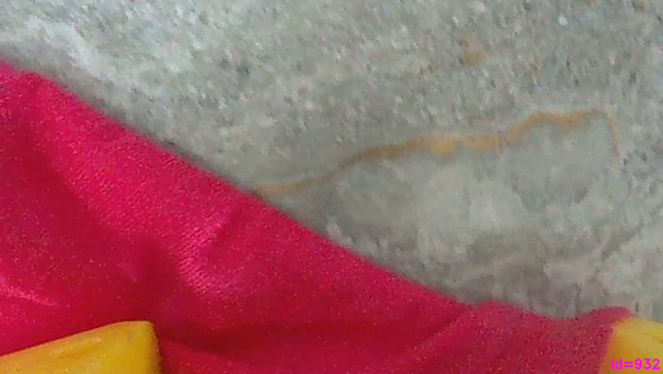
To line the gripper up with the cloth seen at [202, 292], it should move 3.0 cm to the left and 0.8 cm up.
